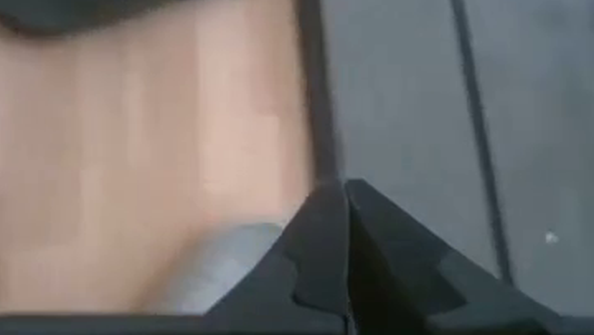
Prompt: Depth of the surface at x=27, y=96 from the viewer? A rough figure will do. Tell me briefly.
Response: 36 cm from the camera.

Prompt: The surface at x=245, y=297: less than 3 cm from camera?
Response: No.

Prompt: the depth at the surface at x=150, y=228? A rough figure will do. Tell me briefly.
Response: About 40 cm from the camera.

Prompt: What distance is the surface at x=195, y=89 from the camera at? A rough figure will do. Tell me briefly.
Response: 43 cm, roughly.

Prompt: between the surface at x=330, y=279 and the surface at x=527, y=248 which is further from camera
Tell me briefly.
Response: That would be the surface at x=527, y=248.

